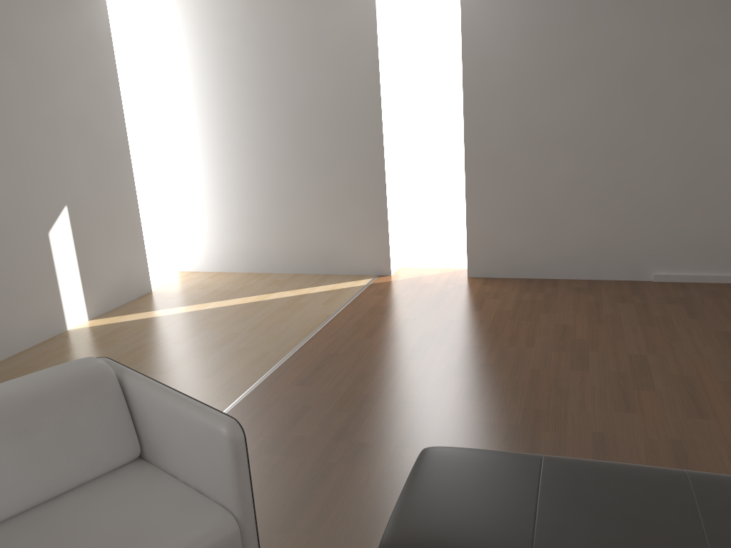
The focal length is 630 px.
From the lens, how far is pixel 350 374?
371cm

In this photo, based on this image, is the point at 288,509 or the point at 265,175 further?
the point at 265,175

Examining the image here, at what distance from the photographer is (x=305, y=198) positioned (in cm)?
589

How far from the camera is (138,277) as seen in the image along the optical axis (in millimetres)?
5668

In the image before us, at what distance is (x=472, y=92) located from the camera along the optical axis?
5.17 m

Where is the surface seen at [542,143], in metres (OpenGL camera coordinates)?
(1.43, 1.06, -5.11)

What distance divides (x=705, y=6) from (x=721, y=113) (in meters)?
0.77

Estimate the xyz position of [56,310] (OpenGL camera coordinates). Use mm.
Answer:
(-2331, -278, -4779)

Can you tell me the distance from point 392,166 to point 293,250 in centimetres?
123

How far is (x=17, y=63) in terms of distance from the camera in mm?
4404

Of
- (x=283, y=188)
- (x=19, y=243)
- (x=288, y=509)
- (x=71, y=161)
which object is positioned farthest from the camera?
(x=283, y=188)

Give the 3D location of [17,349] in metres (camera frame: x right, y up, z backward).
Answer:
(-2.45, -0.53, -4.45)

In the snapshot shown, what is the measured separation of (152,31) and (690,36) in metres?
4.59

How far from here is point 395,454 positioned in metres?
2.83

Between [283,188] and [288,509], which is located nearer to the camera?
[288,509]

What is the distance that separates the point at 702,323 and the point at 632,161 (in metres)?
1.45

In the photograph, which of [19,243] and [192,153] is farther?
[192,153]

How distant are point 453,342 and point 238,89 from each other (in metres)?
3.24

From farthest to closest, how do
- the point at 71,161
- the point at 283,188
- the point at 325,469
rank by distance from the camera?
the point at 283,188 → the point at 71,161 → the point at 325,469

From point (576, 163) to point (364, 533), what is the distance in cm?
371

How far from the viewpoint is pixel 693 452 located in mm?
2690

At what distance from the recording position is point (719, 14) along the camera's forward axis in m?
4.51

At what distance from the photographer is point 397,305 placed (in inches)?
194
